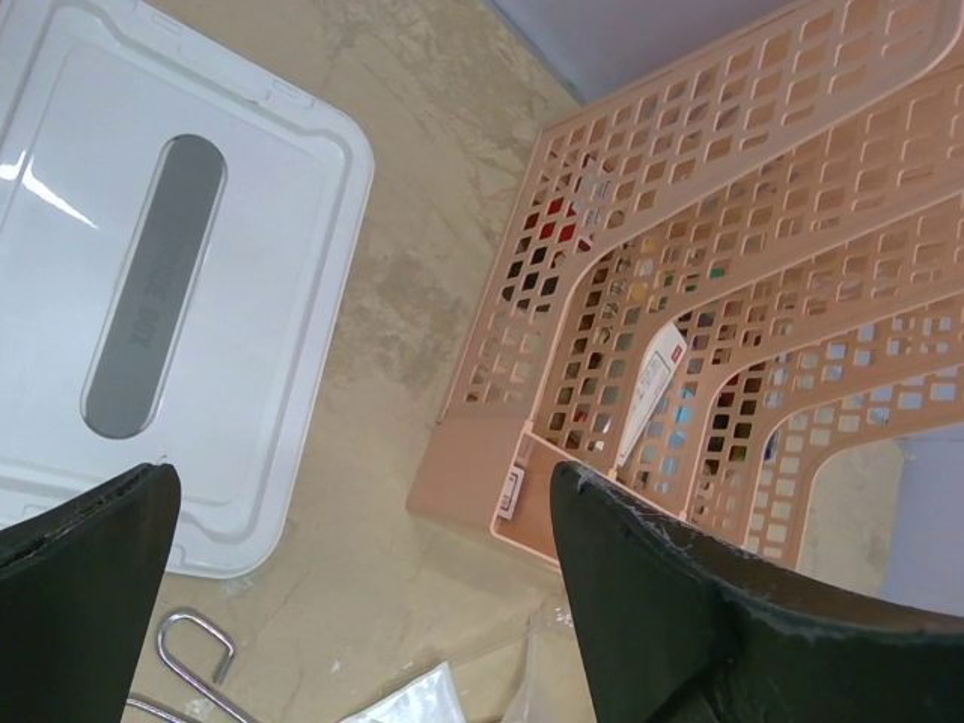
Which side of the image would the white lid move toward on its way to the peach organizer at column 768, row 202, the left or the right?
right
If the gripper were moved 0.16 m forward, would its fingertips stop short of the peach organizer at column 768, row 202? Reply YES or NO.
YES
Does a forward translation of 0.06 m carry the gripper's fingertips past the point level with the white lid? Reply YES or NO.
NO
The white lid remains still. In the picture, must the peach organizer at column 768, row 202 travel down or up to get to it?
down
